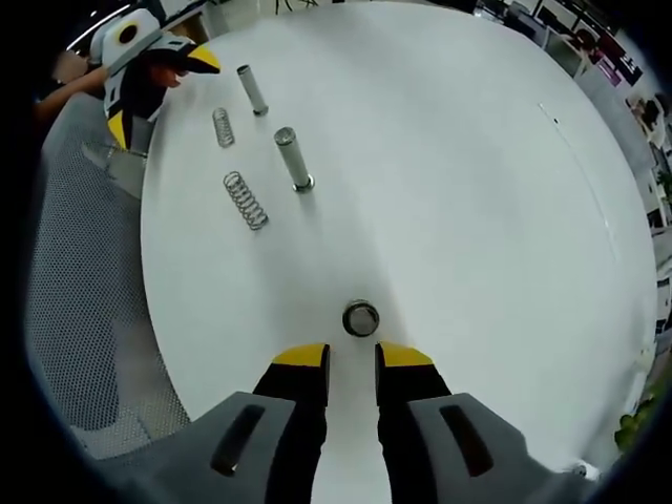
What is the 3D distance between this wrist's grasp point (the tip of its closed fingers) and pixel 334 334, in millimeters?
15

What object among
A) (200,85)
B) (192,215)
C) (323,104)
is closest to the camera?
(192,215)

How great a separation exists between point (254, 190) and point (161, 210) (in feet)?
0.37

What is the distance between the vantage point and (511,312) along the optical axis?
0.428 feet

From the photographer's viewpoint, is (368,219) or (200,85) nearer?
(368,219)

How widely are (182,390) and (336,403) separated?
135 millimetres

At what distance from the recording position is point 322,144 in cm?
16.6

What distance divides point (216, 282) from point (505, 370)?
0.758 feet

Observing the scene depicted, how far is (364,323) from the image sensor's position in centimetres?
13.2

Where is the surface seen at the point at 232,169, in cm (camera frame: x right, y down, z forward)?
(-9.5, -6.9, 16.5)

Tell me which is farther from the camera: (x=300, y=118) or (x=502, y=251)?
(x=300, y=118)

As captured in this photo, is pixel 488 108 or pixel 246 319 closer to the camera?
pixel 246 319

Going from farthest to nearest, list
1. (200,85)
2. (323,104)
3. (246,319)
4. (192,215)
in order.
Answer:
(200,85)
(323,104)
(192,215)
(246,319)

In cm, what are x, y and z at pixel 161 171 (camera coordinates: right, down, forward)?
(-20.5, -8.8, 17.6)

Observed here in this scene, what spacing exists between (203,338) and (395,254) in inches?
6.07

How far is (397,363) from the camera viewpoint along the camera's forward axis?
0.263 feet

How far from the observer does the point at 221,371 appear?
0.420 ft

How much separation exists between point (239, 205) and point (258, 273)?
0.06 meters

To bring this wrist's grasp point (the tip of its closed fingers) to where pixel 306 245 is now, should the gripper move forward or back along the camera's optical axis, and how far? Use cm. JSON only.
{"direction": "forward", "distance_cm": 2.1}

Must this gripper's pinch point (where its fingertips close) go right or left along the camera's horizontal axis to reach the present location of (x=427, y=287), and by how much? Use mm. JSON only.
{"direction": "right", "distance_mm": 51}

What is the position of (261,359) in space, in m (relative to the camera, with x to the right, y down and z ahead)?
(-0.055, 0.074, 0.130)

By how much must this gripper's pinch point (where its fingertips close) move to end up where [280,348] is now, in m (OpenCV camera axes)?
(-0.045, 0.003, 0.006)

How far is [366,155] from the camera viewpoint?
0.16 m

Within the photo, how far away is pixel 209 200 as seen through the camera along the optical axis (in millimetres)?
160

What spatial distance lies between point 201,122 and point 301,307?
235 millimetres

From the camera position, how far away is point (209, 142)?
17.6 cm

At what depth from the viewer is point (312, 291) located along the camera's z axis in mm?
140
